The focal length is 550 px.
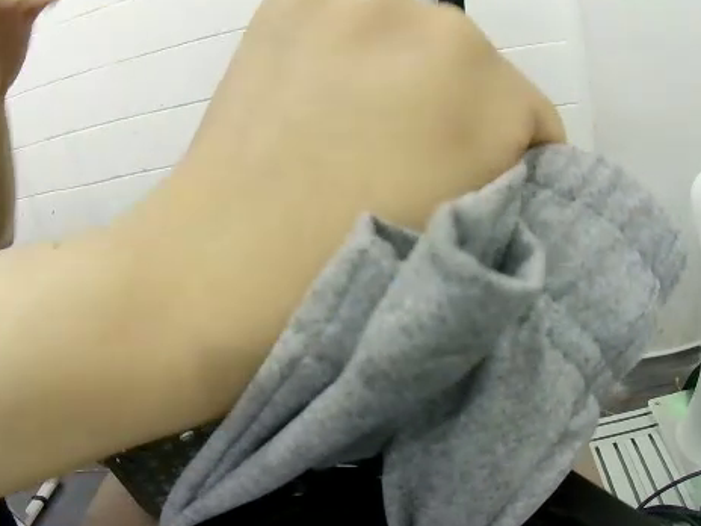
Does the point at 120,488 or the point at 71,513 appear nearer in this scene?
the point at 120,488

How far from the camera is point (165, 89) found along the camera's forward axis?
5.163ft

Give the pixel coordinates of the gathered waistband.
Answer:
(481, 316)

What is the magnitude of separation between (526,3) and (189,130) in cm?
111.2

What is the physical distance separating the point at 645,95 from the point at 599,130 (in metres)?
0.186

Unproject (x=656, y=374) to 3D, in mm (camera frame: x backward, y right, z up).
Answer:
(-1662, 1059, -394)

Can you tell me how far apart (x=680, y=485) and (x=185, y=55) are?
5.318 ft

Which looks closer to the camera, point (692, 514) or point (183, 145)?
point (692, 514)

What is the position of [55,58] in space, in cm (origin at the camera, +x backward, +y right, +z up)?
(-153.2, -97.7, 67.0)

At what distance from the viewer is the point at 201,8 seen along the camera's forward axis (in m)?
1.465

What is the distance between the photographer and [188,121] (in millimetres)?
1614

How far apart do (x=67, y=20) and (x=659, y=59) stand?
1849 mm

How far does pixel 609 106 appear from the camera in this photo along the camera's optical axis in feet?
4.705

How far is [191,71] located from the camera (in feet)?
5.080

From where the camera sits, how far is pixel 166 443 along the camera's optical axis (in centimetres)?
46.2

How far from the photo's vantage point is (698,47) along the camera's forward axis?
1.316 metres

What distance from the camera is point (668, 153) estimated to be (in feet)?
4.810
